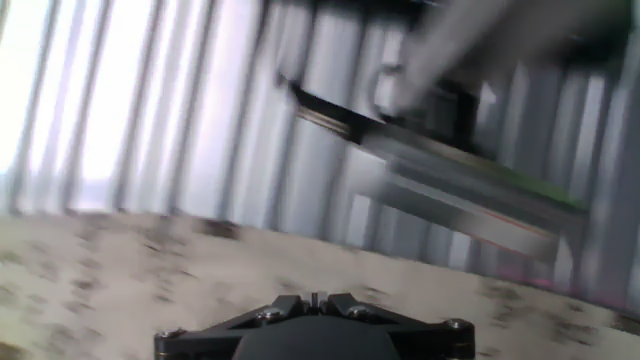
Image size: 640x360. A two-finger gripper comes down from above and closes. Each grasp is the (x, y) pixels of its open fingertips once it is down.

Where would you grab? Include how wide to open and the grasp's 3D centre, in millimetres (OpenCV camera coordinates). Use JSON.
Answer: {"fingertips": [[387, 221], [428, 126]], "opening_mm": 74, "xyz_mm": [60, -1, 322]}

